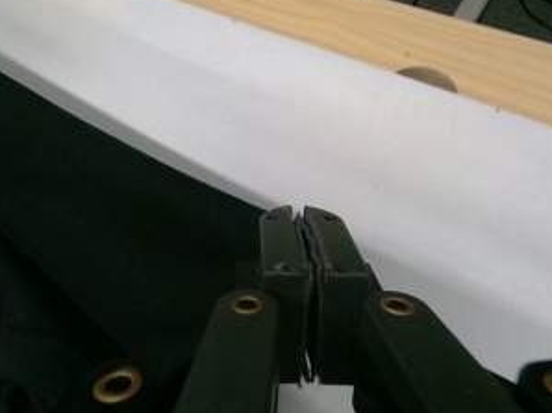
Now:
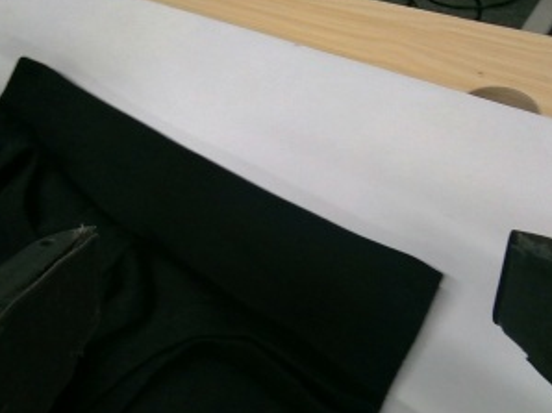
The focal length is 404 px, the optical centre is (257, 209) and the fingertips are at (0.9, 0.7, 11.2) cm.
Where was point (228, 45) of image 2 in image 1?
[164, 19]
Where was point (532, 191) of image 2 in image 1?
[446, 163]
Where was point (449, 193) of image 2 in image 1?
[375, 167]
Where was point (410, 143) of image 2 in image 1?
[341, 119]
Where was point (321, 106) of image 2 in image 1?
[256, 83]
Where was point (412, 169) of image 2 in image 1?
[341, 144]
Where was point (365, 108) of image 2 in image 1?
[299, 85]
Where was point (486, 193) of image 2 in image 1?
[407, 166]
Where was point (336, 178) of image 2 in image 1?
[269, 154]
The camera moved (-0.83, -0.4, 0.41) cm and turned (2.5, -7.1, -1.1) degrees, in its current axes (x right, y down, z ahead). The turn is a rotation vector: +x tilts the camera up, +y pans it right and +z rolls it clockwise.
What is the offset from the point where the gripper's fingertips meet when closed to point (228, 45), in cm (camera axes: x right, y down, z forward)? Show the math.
Match in image 1: (164, 19)
Lens distortion: small
With the camera's turn undone = (164, 19) rotated by (-2.5, 7.1, 1.1) degrees = (220, 42)
Parallax in x = 220 - 228 = -8 px, too small to triangulate
Depth by eye ~ 33.1 cm
Right of the camera = (x - centre x) * depth / focal length = (228 - 257) * 33.1 / 404 = -2.4 cm
Down from the camera = (y - centre y) * depth / focal length = (45 - 209) * 33.1 / 404 = -13.4 cm
Offset = (right, down, depth) - fingertips = (-2.4, -13.4, 33.1) - (0.9, 0.7, 11.2) = (-3.3, -14.1, 21.9) cm
Is that point where the fingertips would close? no
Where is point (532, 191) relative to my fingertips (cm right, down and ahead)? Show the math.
Match in image 1: (446, 163)
Lens distortion: small
With the camera's turn undone = (446, 163) rotated by (-2.5, 7.1, 1.1) degrees = (511, 183)
Parallax in x = 511 - 532 = -21 px
Pixels from centre = 511 - 257 = 254 px
Depth = (focal length * move right - pixels from centre * move ahead) / parallax = (404 * (-0.83) - 254 * 0.41) / (-21) = (-335.32 - 104.14) / (-21) = -439.46 / (-21) = 20.9 cm
Right of the camera ~ 14.4 cm
Down from the camera ~ -0.9 cm
Offset = (right, down, depth) - fingertips = (14.4, -0.9, 20.9) - (0.9, 0.7, 11.2) = (13.5, -1.6, 9.7) cm
Is that point where the fingertips would close? no
